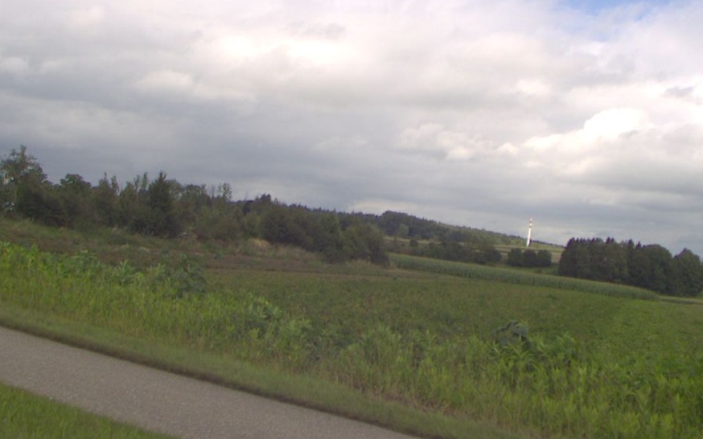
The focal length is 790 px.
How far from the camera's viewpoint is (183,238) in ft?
257

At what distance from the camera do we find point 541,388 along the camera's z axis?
9902 millimetres

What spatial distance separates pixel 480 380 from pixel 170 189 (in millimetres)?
66734

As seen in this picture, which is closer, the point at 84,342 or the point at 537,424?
the point at 537,424

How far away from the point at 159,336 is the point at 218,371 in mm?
2386

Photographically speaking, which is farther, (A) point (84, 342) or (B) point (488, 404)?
(A) point (84, 342)

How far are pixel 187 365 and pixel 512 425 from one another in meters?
4.00

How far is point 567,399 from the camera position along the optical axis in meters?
8.70

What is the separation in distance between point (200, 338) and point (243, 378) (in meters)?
2.54

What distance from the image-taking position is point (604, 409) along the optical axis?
8.15 meters

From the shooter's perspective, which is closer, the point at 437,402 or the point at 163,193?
the point at 437,402

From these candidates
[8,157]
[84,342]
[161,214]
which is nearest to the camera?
[84,342]

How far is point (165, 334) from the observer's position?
11940 millimetres

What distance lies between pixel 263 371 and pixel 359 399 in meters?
1.52

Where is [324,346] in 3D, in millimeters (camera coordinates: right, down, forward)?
(-438, 1987, 12739)

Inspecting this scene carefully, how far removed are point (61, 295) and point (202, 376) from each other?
261 inches

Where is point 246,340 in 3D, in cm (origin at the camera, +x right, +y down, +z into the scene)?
(-150, 167, 1128)

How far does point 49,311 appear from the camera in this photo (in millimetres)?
13058

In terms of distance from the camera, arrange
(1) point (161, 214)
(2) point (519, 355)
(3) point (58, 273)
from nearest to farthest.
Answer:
1. (2) point (519, 355)
2. (3) point (58, 273)
3. (1) point (161, 214)

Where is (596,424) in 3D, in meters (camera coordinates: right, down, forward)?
(2.60, 2.10, 8.33)

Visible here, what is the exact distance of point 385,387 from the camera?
381 inches

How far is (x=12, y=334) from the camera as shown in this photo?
10953 millimetres

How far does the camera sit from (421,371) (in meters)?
9.93
